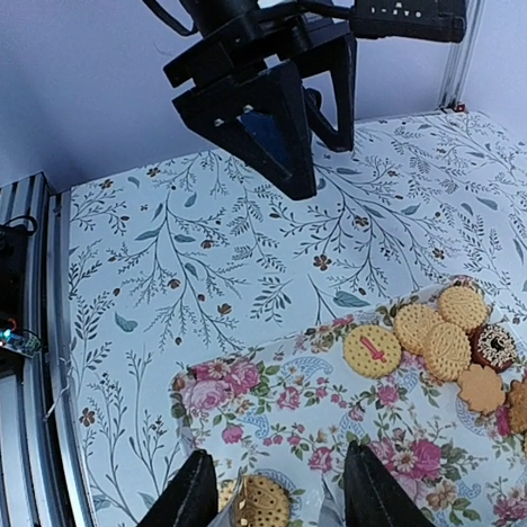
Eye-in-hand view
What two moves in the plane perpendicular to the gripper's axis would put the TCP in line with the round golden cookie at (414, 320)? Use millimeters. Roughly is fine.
right: 119 mm, down: 85 mm
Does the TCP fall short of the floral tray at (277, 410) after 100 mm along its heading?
yes
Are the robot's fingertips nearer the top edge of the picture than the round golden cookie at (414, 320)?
no
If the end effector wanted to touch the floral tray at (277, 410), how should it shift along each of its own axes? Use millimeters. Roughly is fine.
right: 1 mm, down: 124 mm, forward: 139 mm
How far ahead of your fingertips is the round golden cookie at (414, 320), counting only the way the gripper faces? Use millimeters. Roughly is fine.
about 199 mm
